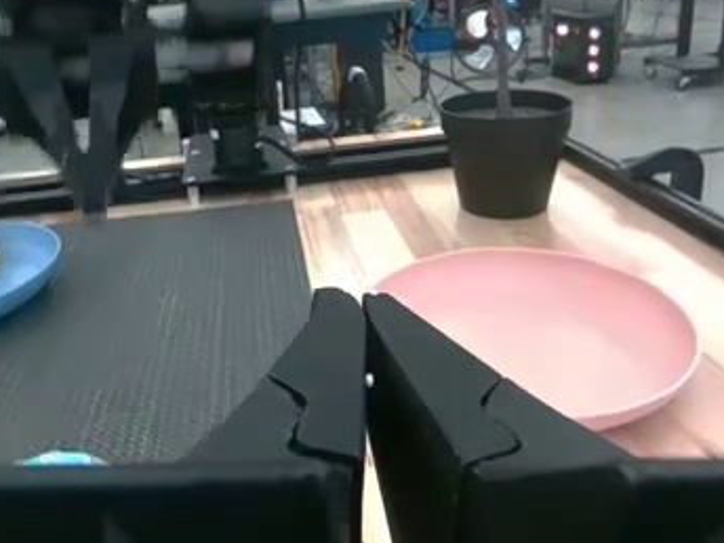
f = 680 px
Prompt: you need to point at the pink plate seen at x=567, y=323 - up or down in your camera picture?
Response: down

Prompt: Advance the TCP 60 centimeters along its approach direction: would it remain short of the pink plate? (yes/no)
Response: no

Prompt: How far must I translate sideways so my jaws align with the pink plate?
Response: right 16.4 centimeters

